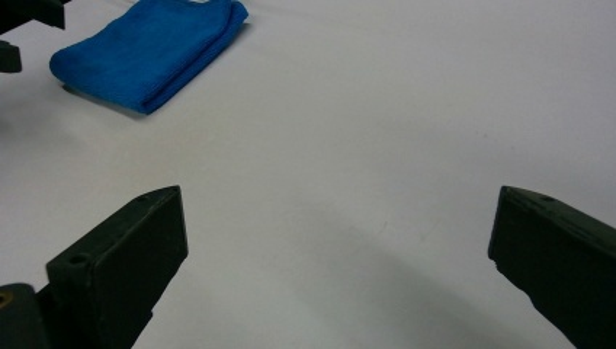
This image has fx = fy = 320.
The camera is separated from the spot at column 69, row 189 by 22cm.
The spot at column 541, row 67 sits deeper in the scene than the spot at column 478, row 183, by 4cm.
Between the spot at column 429, row 69 and the spot at column 175, row 35, the more distant from the lens is the spot at column 175, row 35.
The range from the camera to the spot at column 478, row 204 is 15cm.
From where the picture was taken, the spot at column 60, row 242 is about 20cm away.
